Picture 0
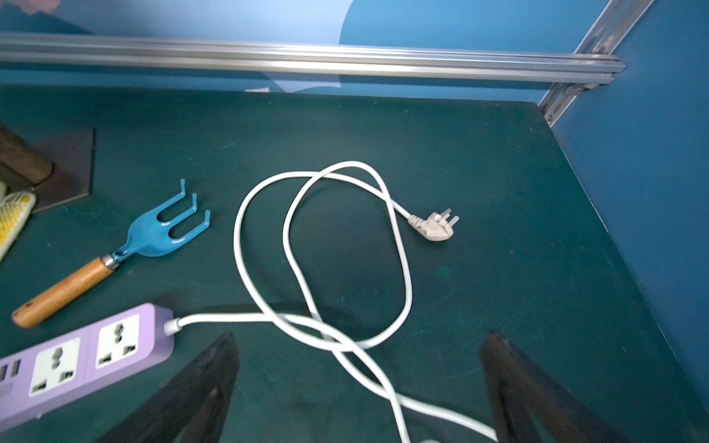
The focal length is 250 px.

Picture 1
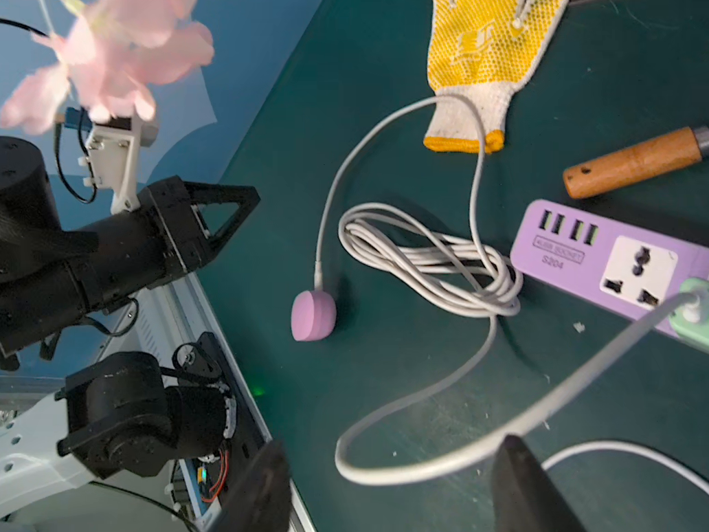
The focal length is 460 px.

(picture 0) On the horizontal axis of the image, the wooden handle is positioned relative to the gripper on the left.
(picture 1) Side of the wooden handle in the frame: right.
